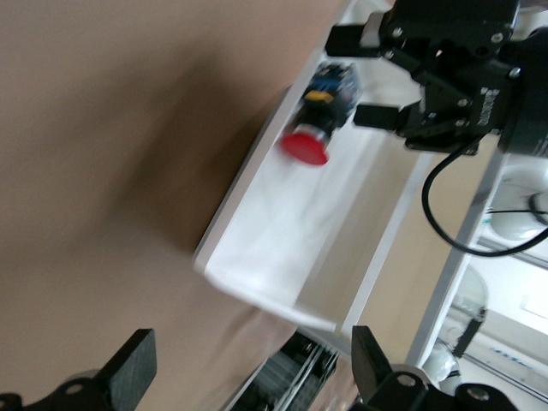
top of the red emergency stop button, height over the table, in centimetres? 17.7 cm
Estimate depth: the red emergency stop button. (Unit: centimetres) 25.8 cm
